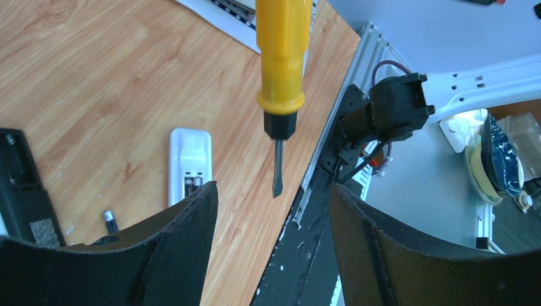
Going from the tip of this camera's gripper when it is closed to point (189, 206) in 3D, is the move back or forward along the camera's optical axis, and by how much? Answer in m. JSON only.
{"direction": "back", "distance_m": 0.043}

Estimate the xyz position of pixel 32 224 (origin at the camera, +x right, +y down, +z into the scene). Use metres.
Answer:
(-0.201, 0.057, 0.225)

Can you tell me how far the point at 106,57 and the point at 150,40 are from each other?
2.33 inches

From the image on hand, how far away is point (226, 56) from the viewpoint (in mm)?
404

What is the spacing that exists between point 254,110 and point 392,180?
31.4 cm

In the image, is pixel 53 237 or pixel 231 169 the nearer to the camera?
pixel 53 237

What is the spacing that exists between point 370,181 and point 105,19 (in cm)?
46.6

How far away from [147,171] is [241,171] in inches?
4.62

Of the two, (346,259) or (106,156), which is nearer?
(346,259)

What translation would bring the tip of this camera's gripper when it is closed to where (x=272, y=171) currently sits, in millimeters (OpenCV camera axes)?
(-3, 6, 249)

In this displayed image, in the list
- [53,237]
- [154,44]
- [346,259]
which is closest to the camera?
[346,259]

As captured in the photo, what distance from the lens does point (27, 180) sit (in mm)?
238

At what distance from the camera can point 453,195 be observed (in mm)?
660

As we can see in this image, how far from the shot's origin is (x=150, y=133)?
320mm

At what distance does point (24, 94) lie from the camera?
0.867ft

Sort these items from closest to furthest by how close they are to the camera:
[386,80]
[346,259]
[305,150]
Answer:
[346,259] → [386,80] → [305,150]

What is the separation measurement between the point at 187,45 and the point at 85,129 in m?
0.170

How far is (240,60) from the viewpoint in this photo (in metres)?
0.417

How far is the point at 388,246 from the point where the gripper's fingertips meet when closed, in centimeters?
8.1

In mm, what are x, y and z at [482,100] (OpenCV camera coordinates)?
(266, -71, 350)

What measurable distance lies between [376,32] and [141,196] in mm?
622

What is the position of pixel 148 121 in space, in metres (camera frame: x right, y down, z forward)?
(-0.148, -0.040, 0.322)

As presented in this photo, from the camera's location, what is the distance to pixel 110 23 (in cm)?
32.5

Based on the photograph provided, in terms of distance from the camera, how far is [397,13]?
0.607 m

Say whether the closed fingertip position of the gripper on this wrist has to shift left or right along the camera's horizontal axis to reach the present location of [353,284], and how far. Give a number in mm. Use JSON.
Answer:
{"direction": "right", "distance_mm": 31}

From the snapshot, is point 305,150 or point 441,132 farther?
point 441,132

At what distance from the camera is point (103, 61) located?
0.310 m
